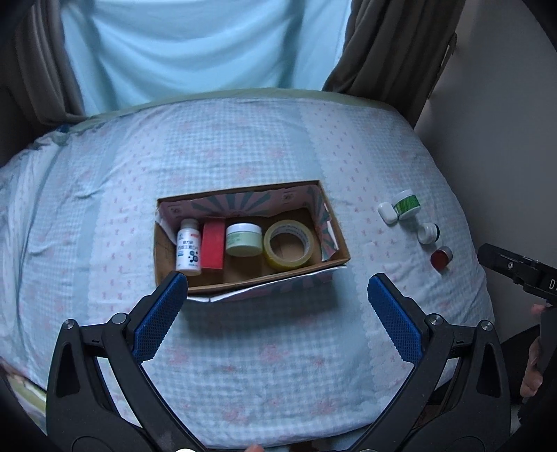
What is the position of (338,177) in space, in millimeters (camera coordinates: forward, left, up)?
(527, -153, 90)

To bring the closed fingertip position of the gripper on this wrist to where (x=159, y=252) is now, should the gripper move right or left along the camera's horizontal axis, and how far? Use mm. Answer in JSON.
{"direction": "left", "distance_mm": 195}

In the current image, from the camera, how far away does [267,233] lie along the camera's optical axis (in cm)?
39.6

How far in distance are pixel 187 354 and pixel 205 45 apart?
3.380 feet

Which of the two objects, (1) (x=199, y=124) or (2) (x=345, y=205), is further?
(1) (x=199, y=124)

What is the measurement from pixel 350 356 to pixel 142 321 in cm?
39.6

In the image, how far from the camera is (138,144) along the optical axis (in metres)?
0.521

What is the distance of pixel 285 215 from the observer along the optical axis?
455 mm

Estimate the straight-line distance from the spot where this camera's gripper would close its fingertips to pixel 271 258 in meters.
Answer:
0.247

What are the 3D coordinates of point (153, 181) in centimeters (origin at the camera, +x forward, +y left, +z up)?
(46.7, 31.2, 8.0)

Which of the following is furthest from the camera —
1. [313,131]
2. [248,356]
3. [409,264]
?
[313,131]

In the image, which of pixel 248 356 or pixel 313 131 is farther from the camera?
pixel 313 131

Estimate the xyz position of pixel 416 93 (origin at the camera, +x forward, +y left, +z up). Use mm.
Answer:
(713, -636, 550)

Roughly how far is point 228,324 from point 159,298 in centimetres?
30.5

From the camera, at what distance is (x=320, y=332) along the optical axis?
349 mm

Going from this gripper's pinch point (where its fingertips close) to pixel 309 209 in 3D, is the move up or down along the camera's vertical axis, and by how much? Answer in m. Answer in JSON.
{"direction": "up", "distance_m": 0.044}

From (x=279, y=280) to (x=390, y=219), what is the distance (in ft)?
1.082

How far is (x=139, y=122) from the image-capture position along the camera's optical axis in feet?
1.850

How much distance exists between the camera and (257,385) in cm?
28.6

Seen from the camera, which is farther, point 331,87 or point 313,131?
point 331,87

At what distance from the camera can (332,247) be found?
0.370m

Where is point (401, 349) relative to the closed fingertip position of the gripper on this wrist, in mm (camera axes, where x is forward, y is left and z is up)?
(-64, -53, -24)

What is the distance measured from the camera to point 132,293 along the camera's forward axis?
335 millimetres

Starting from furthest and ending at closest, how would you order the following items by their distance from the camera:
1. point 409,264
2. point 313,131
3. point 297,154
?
1. point 313,131
2. point 297,154
3. point 409,264

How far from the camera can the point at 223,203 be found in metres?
0.392

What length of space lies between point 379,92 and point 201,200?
35.13 inches

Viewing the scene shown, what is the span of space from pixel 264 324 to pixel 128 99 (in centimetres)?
113.1
